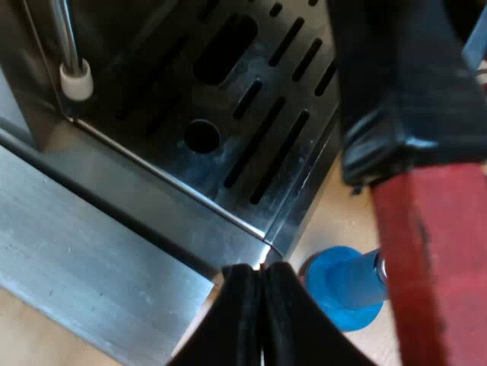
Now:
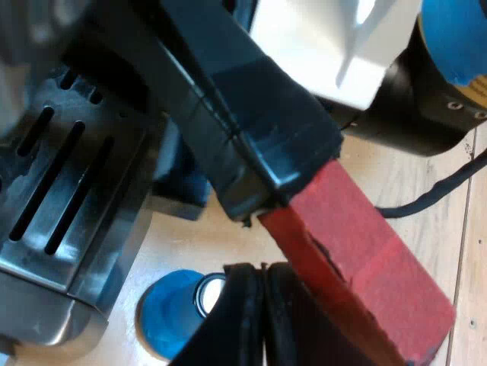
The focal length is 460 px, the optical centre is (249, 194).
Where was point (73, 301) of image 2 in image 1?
[269, 247]
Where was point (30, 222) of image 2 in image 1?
[240, 175]
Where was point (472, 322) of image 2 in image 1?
out of view
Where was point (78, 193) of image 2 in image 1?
[277, 157]
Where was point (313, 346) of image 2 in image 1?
on the gripper
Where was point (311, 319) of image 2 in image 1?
on the gripper
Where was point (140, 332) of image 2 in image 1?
hidden
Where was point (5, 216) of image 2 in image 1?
[221, 166]
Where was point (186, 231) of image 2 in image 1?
[349, 212]
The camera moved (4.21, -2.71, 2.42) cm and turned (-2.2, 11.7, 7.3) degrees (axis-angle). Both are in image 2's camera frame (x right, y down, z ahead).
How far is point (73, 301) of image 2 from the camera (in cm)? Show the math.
In image 1: (269, 247)
Lens distortion: small
Corrected for the turn = (269, 247) rotated by (2.2, -11.7, -7.3) degrees = (180, 233)
Disparity in x = 180 − 73 = 107 px
Pixels from centre = 180 − 249 = -69 px
Depth = (focal length × move right − pixels from centre × move ahead) / disparity = (460 × 4.21 − (-69) × 2.42) / 107 = (1936.6 − (-166.98)) / 107 = 2103.58 / 107 = 19.7 cm
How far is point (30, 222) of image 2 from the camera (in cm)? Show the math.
In image 1: (240, 175)
Lens distortion: small
Corrected for the turn = (240, 175) rotated by (2.2, -11.7, -7.3) degrees = (141, 164)
Disparity in x = 141 − 30 = 111 px
Pixels from centre = 141 − 249 = -108 px
Depth = (focal length × move right − pixels from centre × move ahead) / disparity = (460 × 4.21 − (-108) × 2.42) / 111 = (1936.6 − (-261.36)) / 111 = 2197.96 / 111 = 19.8 cm
